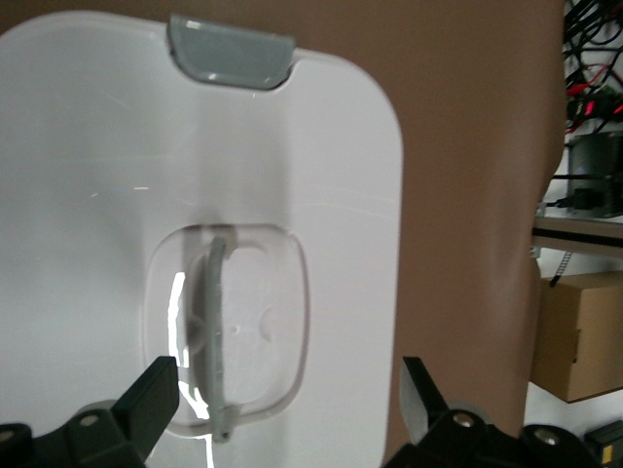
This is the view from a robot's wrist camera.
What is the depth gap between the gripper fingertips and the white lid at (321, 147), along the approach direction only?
9.1 cm

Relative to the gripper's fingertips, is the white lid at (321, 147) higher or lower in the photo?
higher

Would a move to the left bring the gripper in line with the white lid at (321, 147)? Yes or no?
no

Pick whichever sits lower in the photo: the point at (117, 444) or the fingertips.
the point at (117, 444)

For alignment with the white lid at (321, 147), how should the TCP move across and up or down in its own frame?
right: 1.5 cm, up: 11.3 cm

